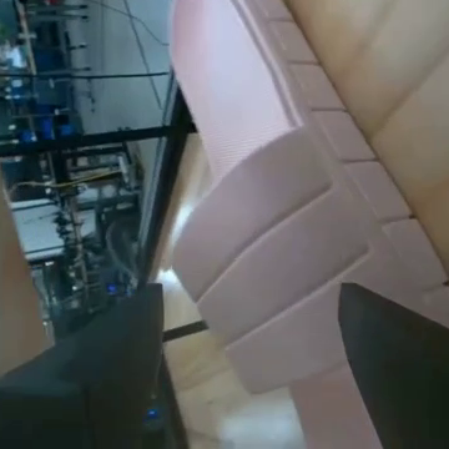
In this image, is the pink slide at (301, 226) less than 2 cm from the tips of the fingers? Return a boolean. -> False
